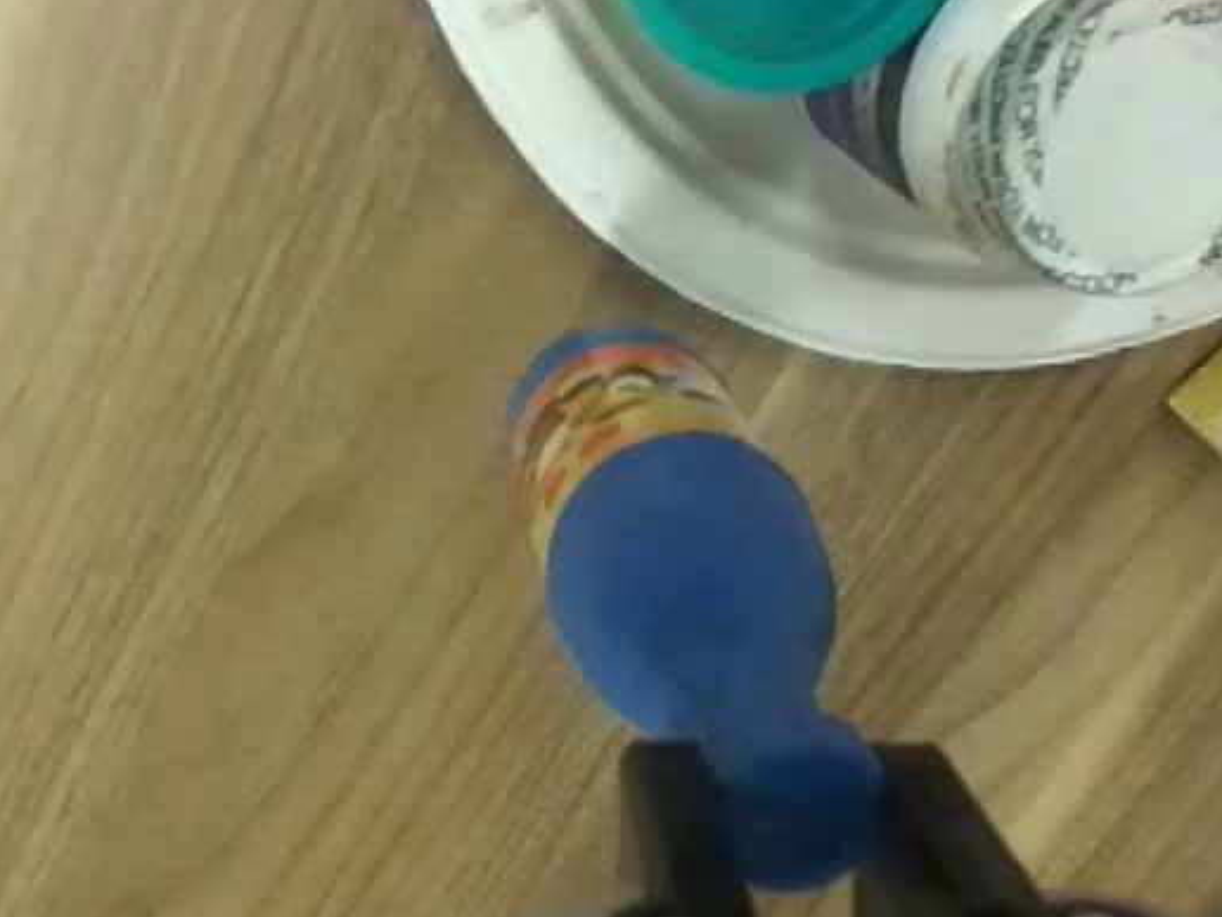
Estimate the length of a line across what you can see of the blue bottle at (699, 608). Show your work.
Real size ≈ 3.2 cm
Edge pixels: (561, 642), (832, 577)
Apparent size = √((832 − 561)² + (642 − 577)²) = 279 px
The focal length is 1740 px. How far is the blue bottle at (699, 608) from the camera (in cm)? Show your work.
Distance from the camera = focal length × real size / apparent size = 1740 × 3.2 / 279 = 20.0 cm
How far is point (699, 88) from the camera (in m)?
0.282
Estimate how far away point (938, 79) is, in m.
0.232
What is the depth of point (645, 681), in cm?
18.8
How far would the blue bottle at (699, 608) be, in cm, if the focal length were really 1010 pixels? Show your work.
Distance from the camera = focal length × real size / apparent size = 1010 × 3.2 / 279 = 11.6 cm
